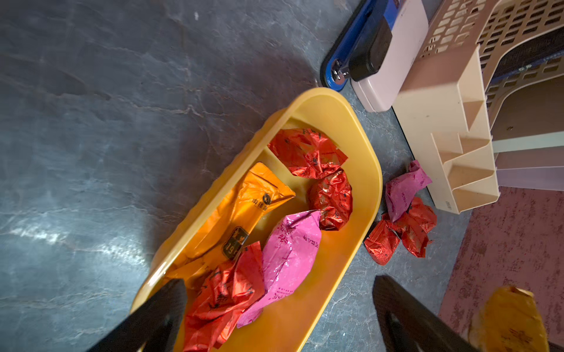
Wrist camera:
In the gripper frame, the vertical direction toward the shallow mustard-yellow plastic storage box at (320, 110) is up.
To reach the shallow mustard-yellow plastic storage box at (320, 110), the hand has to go right.
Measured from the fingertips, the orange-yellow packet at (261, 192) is 0.09 metres away.
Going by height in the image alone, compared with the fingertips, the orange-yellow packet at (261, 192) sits higher.
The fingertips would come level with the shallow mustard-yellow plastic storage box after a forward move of 0.15 metres.
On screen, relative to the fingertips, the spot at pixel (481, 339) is lower.
